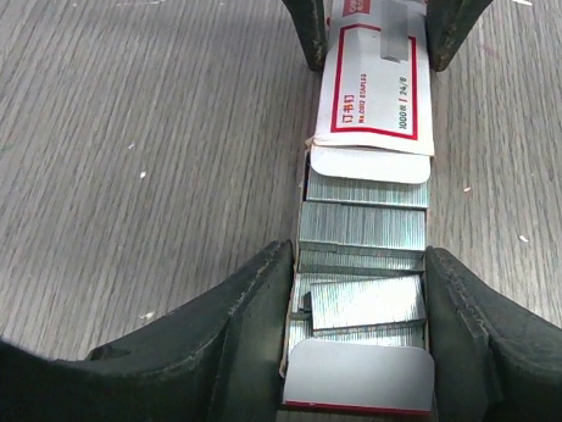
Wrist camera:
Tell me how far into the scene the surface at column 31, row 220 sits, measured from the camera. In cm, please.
16.4 centimetres or so.

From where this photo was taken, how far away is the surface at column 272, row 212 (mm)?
162 millimetres or so.

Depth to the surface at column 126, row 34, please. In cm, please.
Approximately 19.8 centimetres.

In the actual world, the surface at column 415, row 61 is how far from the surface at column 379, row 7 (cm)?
My estimate is 2.5 centimetres.

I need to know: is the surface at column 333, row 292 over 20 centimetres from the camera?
Nope

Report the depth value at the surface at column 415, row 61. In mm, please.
Somewhere near 163 millimetres.

